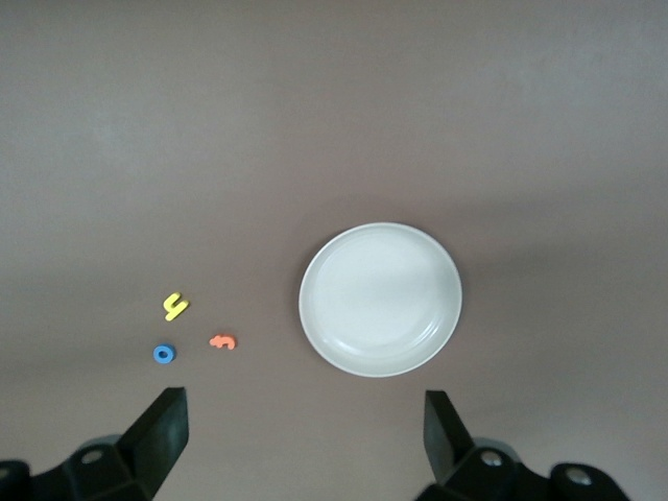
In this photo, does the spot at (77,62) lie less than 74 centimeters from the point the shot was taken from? yes
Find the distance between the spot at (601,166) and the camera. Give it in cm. about 48.4 centimeters
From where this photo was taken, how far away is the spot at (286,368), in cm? about 53.5 centimeters
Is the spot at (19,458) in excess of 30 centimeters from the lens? yes
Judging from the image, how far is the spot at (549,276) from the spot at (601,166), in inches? about 5.7 inches
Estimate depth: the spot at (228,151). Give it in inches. about 18.5 inches
